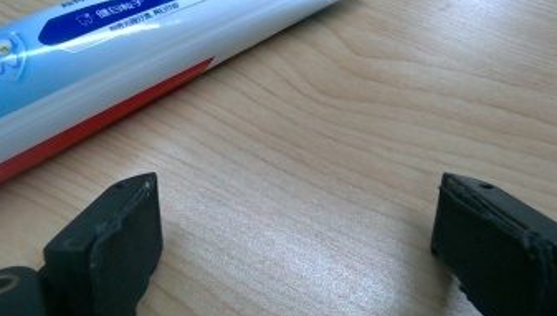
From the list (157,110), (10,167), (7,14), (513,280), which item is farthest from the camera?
(7,14)

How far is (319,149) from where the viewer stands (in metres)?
0.121

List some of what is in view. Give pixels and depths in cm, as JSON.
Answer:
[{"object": "toothpaste tube", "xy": [81, 50], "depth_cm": 10.2}]

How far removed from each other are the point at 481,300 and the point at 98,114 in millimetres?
112

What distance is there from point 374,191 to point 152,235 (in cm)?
6.8

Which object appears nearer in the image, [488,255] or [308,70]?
[488,255]

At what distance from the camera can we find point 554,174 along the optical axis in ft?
0.389

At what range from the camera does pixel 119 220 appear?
0.066 m

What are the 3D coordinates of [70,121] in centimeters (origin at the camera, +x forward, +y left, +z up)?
(10.4, 6.2, 1.1)

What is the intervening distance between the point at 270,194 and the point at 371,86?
0.189ft

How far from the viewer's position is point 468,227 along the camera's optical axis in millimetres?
76

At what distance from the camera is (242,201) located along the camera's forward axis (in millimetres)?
111

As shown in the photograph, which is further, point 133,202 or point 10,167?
point 10,167

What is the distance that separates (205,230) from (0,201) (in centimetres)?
6.6

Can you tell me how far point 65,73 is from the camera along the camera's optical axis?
0.328 ft

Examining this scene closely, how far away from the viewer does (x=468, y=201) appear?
0.251ft

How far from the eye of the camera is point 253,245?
4.09 inches

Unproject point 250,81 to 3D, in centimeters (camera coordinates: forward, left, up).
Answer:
(13.6, 1.1, 2.8)
